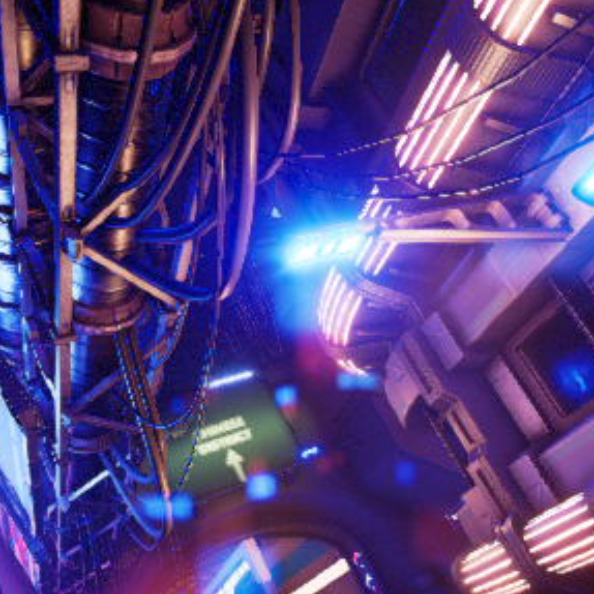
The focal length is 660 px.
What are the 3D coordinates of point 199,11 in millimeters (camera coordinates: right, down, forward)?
(-863, -2374, 6393)

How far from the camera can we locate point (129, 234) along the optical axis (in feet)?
33.0

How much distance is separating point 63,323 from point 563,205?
294 inches

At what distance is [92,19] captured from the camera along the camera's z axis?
24.5 ft

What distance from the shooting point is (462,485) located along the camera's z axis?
3050cm

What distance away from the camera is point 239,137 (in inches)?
255

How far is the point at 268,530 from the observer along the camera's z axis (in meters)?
34.9

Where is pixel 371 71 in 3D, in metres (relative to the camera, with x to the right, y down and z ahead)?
(1.08, -3.17, 10.81)

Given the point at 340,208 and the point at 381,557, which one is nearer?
the point at 340,208

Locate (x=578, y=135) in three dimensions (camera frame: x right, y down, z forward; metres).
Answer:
(2.88, -1.55, 7.42)

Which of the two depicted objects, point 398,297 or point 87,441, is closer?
point 398,297

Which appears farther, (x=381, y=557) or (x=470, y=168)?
(x=381, y=557)

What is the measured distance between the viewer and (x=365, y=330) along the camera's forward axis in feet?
36.3

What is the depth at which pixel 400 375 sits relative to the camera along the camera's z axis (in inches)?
382

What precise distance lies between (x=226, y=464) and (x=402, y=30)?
24720 millimetres

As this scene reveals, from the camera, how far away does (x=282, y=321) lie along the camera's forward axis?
3644 cm

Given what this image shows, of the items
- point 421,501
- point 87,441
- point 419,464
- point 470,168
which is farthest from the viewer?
point 421,501

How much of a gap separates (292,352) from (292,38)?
3046 cm

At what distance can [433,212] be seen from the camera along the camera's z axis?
6823 millimetres

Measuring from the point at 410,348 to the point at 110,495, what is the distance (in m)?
13.0

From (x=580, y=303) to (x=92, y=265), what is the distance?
687 centimetres

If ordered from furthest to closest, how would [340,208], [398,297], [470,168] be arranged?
1. [340,208]
2. [398,297]
3. [470,168]

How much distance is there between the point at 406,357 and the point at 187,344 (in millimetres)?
15034
